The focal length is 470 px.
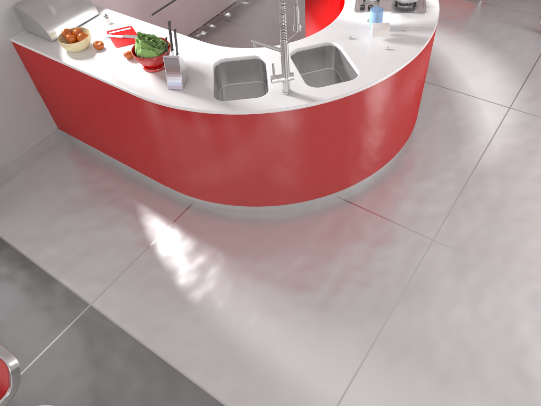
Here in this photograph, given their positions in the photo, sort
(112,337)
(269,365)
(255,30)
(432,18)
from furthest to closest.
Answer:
1. (255,30)
2. (432,18)
3. (112,337)
4. (269,365)

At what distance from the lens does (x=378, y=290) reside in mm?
2721

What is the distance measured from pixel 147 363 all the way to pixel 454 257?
1.88 metres

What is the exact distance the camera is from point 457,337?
8.23ft

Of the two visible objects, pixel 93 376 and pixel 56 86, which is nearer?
pixel 93 376

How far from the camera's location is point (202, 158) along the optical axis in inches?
110

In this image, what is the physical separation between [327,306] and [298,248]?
0.44 m

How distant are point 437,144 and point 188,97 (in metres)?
1.90

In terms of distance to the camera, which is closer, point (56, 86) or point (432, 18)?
point (432, 18)

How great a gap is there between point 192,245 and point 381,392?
4.69ft

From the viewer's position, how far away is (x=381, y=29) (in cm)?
275

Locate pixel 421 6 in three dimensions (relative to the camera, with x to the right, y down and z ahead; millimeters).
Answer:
(980, -1270, 3032)

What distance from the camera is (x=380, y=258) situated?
9.38ft

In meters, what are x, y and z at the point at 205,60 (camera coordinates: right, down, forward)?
(-0.39, -0.86, 2.81)

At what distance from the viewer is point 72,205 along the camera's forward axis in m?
3.32

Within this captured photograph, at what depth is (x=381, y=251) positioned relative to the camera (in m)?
2.89

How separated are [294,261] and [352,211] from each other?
551 millimetres

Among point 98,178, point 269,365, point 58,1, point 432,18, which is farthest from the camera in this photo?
point 98,178

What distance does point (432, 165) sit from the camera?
3.33 m

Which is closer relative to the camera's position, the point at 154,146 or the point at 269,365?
the point at 269,365

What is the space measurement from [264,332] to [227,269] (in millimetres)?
476

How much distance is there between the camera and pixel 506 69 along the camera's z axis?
3988 mm

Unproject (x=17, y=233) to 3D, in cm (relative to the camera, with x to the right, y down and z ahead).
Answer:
(-172, 21, 318)
